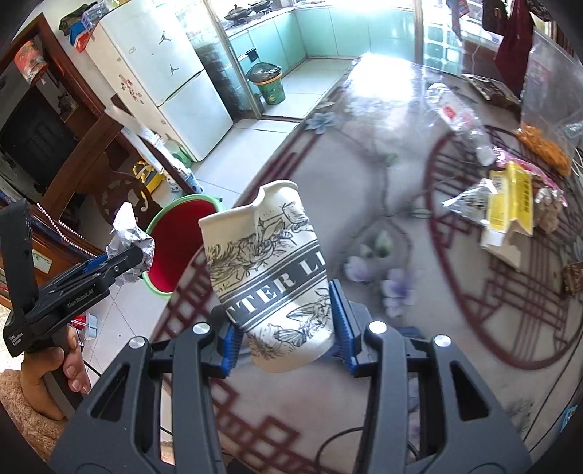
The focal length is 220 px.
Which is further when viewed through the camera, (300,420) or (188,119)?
(188,119)

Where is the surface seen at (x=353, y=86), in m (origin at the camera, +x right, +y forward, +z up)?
(0.141, 0.414, 0.317)

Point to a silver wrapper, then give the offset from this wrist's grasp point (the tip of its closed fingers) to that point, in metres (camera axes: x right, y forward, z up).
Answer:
(470, 200), offset (0.212, 0.072, 0.069)

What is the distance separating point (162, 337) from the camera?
249 millimetres

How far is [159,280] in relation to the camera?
1.455 ft

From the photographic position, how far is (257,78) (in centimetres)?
160.6

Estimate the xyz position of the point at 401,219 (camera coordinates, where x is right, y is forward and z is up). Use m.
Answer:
(0.136, 0.250, 0.011)

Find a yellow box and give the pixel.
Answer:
[510, 204]

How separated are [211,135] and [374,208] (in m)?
1.73

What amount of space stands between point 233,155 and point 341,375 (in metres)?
1.65

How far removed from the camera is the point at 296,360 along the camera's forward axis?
8.6 cm

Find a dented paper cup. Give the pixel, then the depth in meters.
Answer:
[269,269], 0.094 meters

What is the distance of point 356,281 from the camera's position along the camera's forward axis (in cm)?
23.2

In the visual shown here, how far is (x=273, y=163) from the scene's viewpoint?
348 mm

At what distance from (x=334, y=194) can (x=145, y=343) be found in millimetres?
269

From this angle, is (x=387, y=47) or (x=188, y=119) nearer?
(x=188, y=119)

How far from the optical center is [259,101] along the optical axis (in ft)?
5.63

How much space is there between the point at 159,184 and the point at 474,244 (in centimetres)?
208.4

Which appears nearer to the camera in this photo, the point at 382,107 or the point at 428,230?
the point at 428,230

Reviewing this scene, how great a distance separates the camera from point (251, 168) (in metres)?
1.47
